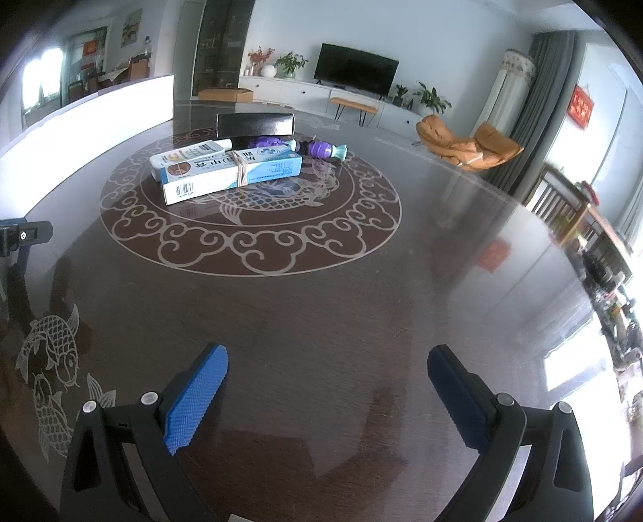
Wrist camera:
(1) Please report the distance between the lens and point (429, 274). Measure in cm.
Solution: Approximately 18.1 cm.
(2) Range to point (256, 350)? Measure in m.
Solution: Close to 0.115 m.
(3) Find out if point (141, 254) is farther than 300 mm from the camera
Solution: No.
